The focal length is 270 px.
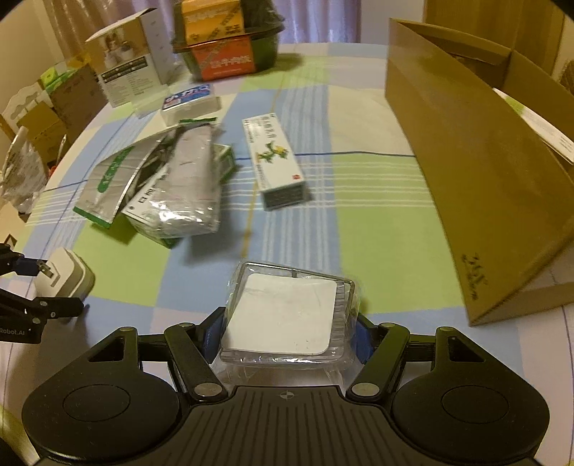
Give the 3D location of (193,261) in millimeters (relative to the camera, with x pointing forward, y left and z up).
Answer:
(213, 77, -11)

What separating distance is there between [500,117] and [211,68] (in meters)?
0.460

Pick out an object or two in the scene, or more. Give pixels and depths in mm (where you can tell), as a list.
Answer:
- blue-labelled case (188, 97): 328 mm
- dark bowl (225, 53): 362 mm
- clear plastic case (283, 315)
- long white medicine box (274, 157): 234 mm
- white carton (129, 64): 364 mm
- open brown cardboard box (466, 179): 154 mm

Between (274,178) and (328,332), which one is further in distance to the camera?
(274,178)

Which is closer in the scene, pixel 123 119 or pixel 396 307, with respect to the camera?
pixel 396 307

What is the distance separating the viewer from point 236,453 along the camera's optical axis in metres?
0.038

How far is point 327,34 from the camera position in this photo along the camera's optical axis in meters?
1.072

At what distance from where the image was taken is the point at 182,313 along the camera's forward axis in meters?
0.188

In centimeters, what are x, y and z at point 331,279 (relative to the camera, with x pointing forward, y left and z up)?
(13.5, -2.2, -1.6)

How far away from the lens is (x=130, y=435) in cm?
3.7

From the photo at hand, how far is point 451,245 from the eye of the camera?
190 mm

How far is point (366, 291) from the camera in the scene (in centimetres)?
18.5

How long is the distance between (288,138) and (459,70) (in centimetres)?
20.2

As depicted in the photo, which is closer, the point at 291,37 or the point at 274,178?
the point at 274,178

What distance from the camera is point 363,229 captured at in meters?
0.214

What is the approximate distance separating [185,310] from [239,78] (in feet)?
1.361

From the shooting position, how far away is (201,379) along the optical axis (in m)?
0.061

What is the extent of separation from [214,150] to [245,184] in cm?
4.6
